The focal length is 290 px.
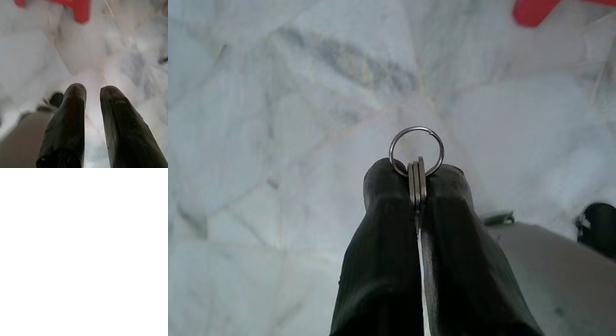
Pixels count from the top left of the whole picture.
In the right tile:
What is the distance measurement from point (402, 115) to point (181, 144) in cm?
64.9

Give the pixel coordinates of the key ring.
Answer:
[417,149]

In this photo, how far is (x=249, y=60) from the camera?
0.758 m

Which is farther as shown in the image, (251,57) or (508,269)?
(251,57)

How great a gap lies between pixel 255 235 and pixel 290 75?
430 millimetres

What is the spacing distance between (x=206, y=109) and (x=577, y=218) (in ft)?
3.235

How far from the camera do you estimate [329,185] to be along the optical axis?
708mm

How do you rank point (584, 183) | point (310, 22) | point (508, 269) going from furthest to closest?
point (310, 22)
point (584, 183)
point (508, 269)

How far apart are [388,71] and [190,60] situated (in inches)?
23.72

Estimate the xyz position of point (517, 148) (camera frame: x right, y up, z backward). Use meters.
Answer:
(0.274, 0.044, -0.626)

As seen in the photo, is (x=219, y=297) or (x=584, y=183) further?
(x=219, y=297)

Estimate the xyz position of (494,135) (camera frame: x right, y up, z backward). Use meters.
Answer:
(0.225, 0.073, -0.633)

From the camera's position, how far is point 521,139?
62.6 centimetres

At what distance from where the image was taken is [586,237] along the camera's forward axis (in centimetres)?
59.8

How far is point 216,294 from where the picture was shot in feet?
2.578

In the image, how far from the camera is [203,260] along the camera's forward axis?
79.1 cm

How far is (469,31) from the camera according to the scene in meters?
0.652

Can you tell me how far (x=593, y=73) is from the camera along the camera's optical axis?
61.4 centimetres
